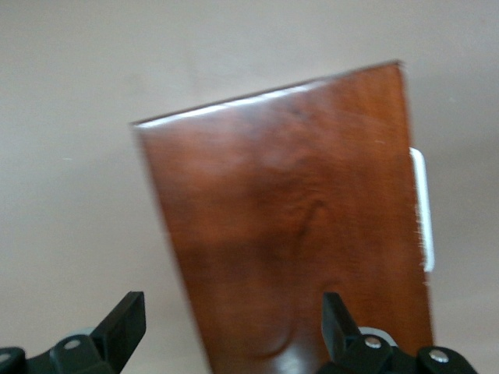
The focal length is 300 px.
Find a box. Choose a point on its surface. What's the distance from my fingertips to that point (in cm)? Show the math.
Where the fingertips would meet: pixel (232, 304), depth ~ 16.4 cm
Box: pixel (296, 233), depth ~ 30.4 cm
Ahead = object depth - fingertip depth = 30.4 - 16.4 = 14.0 cm
Right of the fingertips ~ 5.5 cm
Down from the fingertips ~ -1.9 cm
Total distance = sqrt(ahead**2 + right**2 + down**2) = sqrt(14.0**2 + 5.5**2 + (-1.9)**2) = 15.2 cm
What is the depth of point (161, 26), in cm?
45.2
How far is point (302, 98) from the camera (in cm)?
27.7
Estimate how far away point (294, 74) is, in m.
0.470
